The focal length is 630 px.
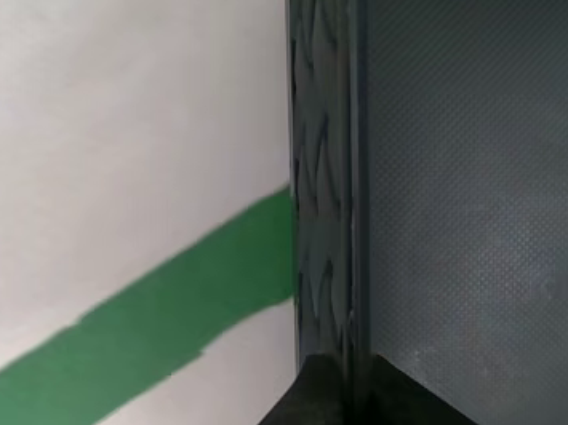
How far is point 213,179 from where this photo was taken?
0.539ft

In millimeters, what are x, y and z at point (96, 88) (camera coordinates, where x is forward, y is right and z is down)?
(162, -47, -31)

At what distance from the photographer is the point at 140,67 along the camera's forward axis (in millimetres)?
162

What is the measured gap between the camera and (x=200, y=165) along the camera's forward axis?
0.537 ft

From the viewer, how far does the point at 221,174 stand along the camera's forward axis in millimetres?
165

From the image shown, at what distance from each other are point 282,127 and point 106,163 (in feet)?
0.151

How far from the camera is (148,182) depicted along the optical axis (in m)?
0.163

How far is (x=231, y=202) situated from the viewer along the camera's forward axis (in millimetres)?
165

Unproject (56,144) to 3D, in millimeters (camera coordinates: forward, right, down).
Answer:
(161, -58, -17)

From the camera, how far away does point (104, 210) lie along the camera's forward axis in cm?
16.2

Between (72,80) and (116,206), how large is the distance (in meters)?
0.033

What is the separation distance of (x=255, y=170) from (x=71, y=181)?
0.047 meters

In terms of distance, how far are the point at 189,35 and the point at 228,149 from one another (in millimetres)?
30

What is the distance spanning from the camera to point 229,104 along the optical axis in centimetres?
16.4

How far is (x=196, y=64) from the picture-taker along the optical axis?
16.3cm

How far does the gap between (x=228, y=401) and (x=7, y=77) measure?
0.101 m

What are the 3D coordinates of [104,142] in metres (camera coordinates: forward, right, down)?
(0.162, -0.046, -0.017)
